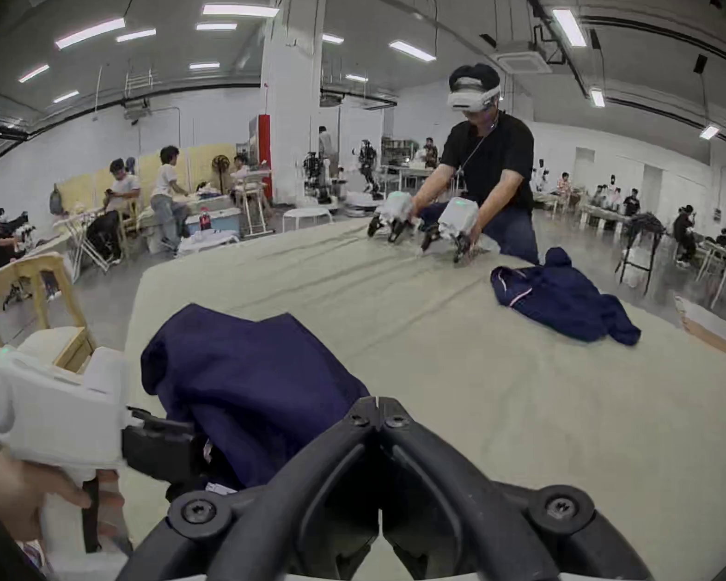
**Question:** As seen in the photo, which lies farther from the camera: the point at (x=353, y=124) or the point at (x=223, y=95)?
**Answer:** The point at (x=223, y=95) lies farther out.

**Question:** As seen in the photo, which lies farther from the camera: the point at (x=482, y=163) or the point at (x=261, y=232)?
**Answer:** The point at (x=261, y=232) lies farther out.

**Question:** As seen in the photo, which lies farther from the camera: the point at (x=387, y=235) or the point at (x=423, y=417)?
**Answer:** The point at (x=387, y=235) lies farther out.

**Question:** Camera-to-point at (x=411, y=341) range? Use cm.
**Answer:** I'd say 44.7 cm.

**Question:** distance from the point at (x=261, y=232) to the point at (x=353, y=124)? Use cm.
**Answer:** roughly 321.3 cm

